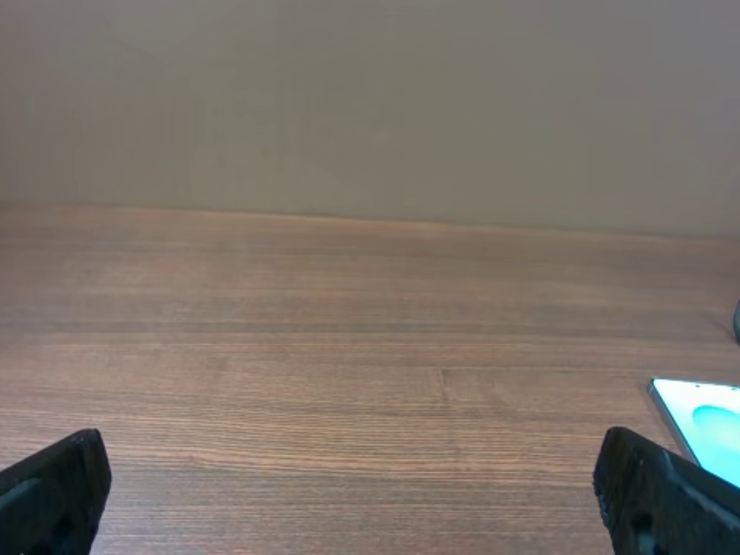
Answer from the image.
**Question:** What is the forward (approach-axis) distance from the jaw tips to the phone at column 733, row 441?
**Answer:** about 17.9 centimeters

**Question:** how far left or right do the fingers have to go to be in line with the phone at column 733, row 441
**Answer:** right by 25.4 centimeters

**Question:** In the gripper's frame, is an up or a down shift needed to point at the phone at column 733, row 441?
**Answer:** down

